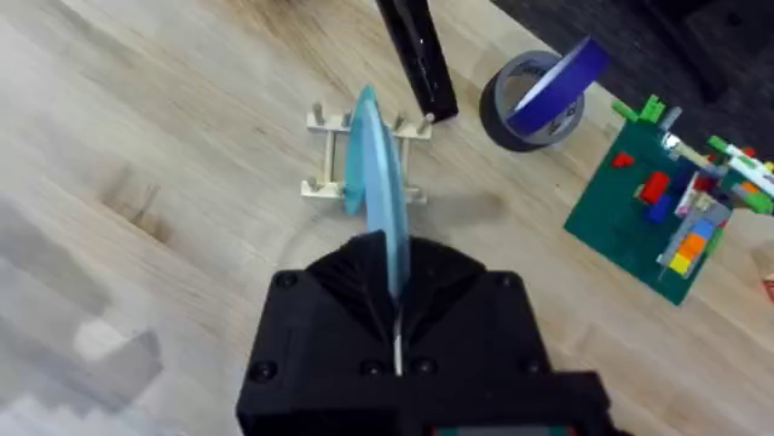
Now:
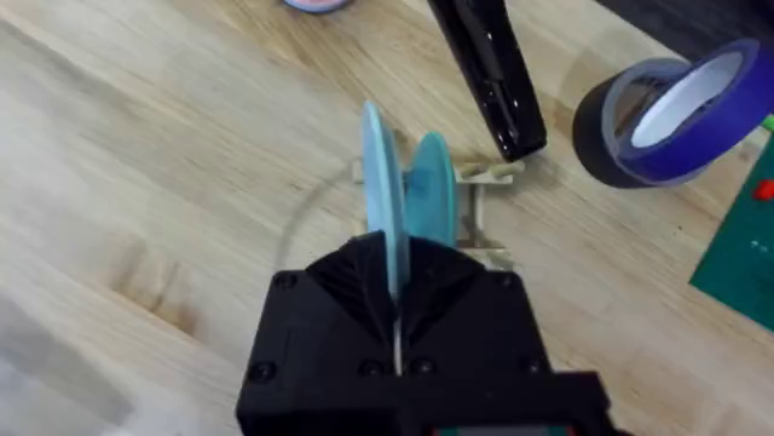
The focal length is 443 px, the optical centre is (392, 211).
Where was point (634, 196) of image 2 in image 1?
[523, 159]
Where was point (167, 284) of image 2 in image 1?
[148, 201]
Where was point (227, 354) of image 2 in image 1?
[196, 262]
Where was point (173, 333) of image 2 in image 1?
[150, 242]
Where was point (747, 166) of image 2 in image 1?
[609, 142]
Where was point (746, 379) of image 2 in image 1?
[602, 304]
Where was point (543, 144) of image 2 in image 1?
[455, 112]
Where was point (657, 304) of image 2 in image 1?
[537, 242]
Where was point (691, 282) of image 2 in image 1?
[564, 227]
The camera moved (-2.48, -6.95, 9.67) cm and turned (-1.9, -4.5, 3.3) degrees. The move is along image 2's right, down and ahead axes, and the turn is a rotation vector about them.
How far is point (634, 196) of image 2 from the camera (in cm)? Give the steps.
In image 1: (523, 159)
Lens distortion: small
Corrected for the turn = (523, 159) rotated by (1.9, 4.5, -3.3) degrees = (559, 134)
Disparity in x = 559 - 634 = -75 px
Pixels from centre = 559 - 392 = 167 px
Depth = (focal length * move right - pixels from centre * move ahead) / disparity = (443 * (-2.48) - 167 * 9.67) / (-75) = (-1098.64 - 1614.89) / (-75) = -2713.53 / (-75) = 36.2 cm
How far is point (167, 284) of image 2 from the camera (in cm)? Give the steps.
In image 1: (148, 201)
Lens distortion: small
Corrected for the turn = (148, 201) rotated by (1.9, 4.5, -3.3) degrees = (191, 200)
Disparity in y = 200 - 284 = -84 px
Pixels from centre = 200 - 211 = -11 px
Depth = (focal length * move down - pixels from centre * move ahead) / disparity = (443 * (-6.95) - (-11) * 9.67) / (-84) = (-3078.85 - (-106.37)) / (-84) = -2972.48 / (-84) = 35.4 cm
